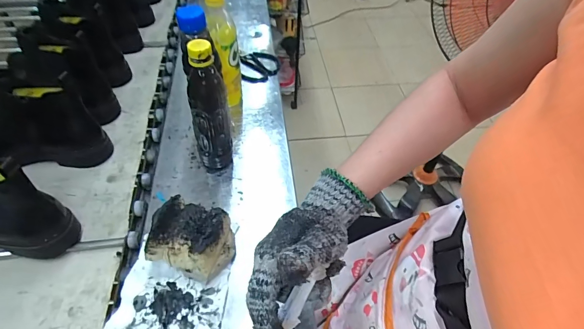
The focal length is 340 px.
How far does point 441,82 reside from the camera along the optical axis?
36.6 centimetres

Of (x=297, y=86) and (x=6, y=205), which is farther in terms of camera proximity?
(x=297, y=86)

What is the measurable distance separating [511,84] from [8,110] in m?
0.67

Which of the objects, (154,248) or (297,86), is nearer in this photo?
(154,248)

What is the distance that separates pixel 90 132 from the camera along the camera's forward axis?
58.8 cm

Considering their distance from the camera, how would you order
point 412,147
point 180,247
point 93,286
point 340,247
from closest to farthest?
point 340,247, point 412,147, point 180,247, point 93,286

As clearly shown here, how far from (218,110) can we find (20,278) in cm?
36.2

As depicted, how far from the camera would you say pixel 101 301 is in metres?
0.46

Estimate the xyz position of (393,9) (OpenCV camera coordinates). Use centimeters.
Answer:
(72.9, -110.6, 244.7)

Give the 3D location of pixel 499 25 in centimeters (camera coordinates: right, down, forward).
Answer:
(18.9, -12.7, 31.2)

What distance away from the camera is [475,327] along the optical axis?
0.825ft

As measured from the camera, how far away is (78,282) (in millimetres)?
475

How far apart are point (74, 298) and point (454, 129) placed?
525 mm

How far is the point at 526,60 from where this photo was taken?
0.31 meters

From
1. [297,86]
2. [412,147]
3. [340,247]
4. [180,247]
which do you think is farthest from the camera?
[297,86]

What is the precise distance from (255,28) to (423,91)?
72.3 cm

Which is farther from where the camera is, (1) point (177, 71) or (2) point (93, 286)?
(1) point (177, 71)

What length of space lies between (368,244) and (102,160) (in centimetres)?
49.5

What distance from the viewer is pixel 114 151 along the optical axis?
0.64 meters

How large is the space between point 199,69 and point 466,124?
1.082 feet

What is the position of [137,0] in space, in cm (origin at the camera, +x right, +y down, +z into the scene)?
(-40.5, -43.0, 89.8)

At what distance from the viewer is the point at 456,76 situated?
35.6 centimetres

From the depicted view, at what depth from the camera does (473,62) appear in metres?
0.34
